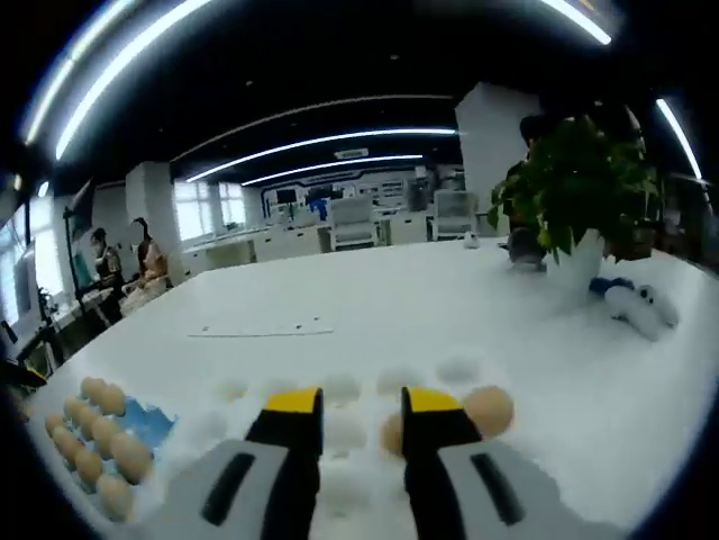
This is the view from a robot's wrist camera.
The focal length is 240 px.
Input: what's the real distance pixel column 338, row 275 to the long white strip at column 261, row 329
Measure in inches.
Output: about 11.3 inches
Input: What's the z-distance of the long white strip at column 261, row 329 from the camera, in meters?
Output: about 0.365 meters
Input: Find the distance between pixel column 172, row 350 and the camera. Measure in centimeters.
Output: about 30.1 centimeters
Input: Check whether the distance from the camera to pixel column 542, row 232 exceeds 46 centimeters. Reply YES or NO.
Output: NO
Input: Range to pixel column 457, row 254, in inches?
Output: about 26.9 inches
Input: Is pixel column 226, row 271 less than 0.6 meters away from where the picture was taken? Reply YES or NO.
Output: NO
